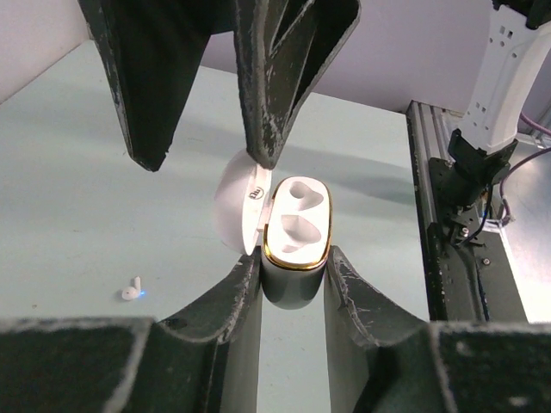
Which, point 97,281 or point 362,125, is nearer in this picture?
point 97,281

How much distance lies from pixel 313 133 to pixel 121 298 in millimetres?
445

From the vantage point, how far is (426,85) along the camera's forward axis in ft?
2.659

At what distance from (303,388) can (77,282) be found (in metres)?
0.283

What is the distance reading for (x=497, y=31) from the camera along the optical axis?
15.30 inches

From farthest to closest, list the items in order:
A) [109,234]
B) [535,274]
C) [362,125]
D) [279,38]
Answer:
[362,125], [535,274], [109,234], [279,38]

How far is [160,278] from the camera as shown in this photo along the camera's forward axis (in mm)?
457

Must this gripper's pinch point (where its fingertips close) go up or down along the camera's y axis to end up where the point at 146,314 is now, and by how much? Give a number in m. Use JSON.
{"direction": "down", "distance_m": 0.102}

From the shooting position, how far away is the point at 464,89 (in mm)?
802

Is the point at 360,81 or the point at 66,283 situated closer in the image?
the point at 66,283

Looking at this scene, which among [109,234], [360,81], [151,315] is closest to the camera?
[151,315]

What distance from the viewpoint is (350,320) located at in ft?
0.250

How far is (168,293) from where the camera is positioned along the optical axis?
1.460 ft

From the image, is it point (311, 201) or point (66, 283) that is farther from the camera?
point (66, 283)

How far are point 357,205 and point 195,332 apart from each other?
54.4cm

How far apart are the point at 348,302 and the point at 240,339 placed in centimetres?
2.8

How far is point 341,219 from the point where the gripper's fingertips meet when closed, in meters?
0.427

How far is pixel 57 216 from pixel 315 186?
18.54 inches

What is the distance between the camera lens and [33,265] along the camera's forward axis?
448 mm

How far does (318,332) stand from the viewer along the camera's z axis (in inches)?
17.09

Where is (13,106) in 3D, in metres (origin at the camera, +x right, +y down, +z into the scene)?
(-0.431, -0.166, 0.638)

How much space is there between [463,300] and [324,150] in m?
0.344

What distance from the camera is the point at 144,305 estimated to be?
430 mm

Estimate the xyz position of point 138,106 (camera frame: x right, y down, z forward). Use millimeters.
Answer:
(-51, -37, 141)

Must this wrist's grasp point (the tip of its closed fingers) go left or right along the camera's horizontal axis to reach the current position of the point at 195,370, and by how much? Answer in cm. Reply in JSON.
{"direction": "left", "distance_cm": 2.0}

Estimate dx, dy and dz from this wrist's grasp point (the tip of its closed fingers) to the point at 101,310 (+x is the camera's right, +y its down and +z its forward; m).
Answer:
(-0.201, 0.095, 0.272)

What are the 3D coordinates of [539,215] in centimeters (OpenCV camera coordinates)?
(47.8, 1.6, 63.4)
